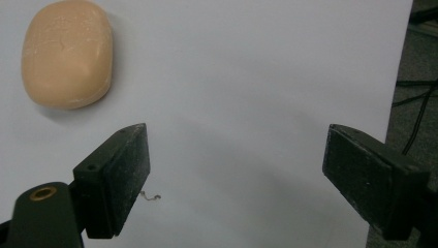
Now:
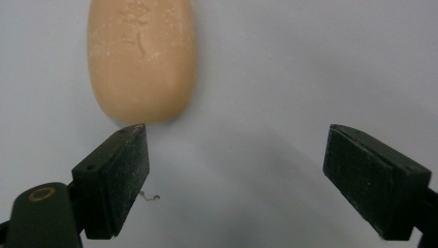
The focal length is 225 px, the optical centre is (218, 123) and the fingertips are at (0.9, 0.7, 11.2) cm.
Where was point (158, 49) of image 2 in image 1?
[75, 43]
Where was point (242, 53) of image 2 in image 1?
[154, 50]
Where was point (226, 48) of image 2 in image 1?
[141, 49]
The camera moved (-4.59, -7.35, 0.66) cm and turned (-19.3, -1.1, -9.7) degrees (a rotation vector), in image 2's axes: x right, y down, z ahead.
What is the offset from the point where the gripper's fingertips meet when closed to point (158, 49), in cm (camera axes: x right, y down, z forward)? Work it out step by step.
Same point in image 1: (75, 43)
Lens distortion: small
With the camera's turn undone = (75, 43) rotated by (19.3, 1.1, 9.7) degrees = (75, -87)
Shift in y = -87 - 49 = -136 px
Pixels from centre = -87 - 123 = -210 px
Depth = (focal length * move down - pixels from centre * move ahead) / shift = (225 * (-7.35) - (-210) * 0.66) / (-136) = (-1653.75 - (-138.6)) / (-136) = -1515.15 / (-136) = 11.1 cm
Right of the camera = (x - centre x) * depth / focal length = (158 - 218) * 11.1 / 225 = -3.0 cm
Down from the camera = (y - centre y) * depth / focal length = (49 - 123) * 11.1 / 225 = -3.7 cm
From the fingertips = (right, down, depth) - fingertips = (-3.0, -3.7, 11.1) - (0.9, 0.7, 11.2) = (-3.9, -4.4, -0.1) cm
Between the fingers? no
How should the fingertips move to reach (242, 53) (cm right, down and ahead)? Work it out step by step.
Same point in image 1: (154, 50)
Lens distortion: small
With the camera's turn undone = (154, 50) rotated by (19.3, 1.1, 9.7) degrees = (169, -60)
Shift in y = -60 - 53 = -113 px
Pixels from centre = -60 - 123 = -183 px
Depth = (focal length * move down - pixels from centre * move ahead) / shift = (225 * (-7.35) - (-183) * 0.66) / (-113) = (-1653.75 - (-120.78)) / (-113) = -1532.97 / (-113) = 13.6 cm
Right of the camera = (x - centre x) * depth / focal length = (242 - 218) * 13.6 / 225 = 1.5 cm
Down from the camera = (y - centre y) * depth / focal length = (53 - 123) * 13.6 / 225 = -4.2 cm
From the fingertips = (right, down, depth) - fingertips = (1.5, -4.2, 13.6) - (0.9, 0.7, 11.2) = (0.6, -4.9, 2.4) cm
Between the fingers? no
